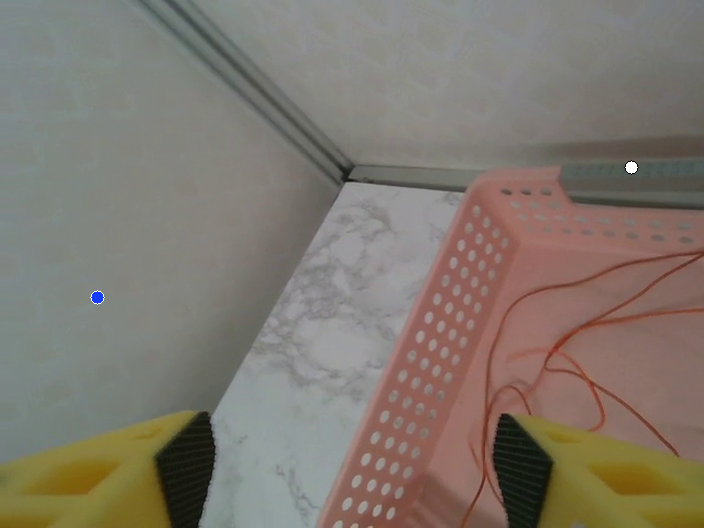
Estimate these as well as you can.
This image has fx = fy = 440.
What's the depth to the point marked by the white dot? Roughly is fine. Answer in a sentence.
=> In this image, the depth of the point marked by the white dot is roughly 254 millimeters.
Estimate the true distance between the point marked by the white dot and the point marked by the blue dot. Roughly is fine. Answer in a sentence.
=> The vector from the point marked by the white dot to the point marked by the blue dot has a length of 509 millimeters.
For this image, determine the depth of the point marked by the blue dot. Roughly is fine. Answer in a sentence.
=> Relative to the camera, the point marked by the blue dot sits at a depth of 478 millimeters.
